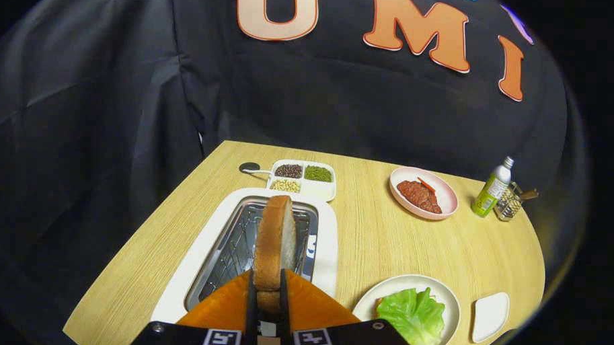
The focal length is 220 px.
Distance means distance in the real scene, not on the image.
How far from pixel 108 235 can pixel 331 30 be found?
3.627ft

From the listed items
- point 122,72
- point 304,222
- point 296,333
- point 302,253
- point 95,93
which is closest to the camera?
point 296,333

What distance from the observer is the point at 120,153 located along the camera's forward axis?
20.96 inches

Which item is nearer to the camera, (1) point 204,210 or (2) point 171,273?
(2) point 171,273

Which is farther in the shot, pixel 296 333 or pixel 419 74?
pixel 419 74

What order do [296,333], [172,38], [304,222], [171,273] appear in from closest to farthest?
1. [296,333]
2. [304,222]
3. [171,273]
4. [172,38]

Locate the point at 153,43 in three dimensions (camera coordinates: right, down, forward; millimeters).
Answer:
(-488, -528, 487)

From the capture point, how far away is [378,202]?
500mm

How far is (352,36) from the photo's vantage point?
21.35 inches

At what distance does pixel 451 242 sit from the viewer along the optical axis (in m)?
0.40

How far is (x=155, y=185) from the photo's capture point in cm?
70.5

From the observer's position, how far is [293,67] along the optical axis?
653 millimetres

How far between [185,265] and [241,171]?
1.383ft

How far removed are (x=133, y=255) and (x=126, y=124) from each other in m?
0.52

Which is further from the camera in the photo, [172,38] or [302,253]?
[172,38]

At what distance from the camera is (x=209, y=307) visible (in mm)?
80

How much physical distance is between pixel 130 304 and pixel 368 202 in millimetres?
522

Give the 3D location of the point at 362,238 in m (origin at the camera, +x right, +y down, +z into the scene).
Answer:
(0.111, 0.141, 0.396)

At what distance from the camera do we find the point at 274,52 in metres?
0.63

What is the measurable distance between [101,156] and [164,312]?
2.218 feet

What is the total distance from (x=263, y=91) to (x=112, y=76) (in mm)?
528

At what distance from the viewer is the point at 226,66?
0.69 metres

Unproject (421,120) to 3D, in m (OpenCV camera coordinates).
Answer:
(0.391, -0.199, 0.654)
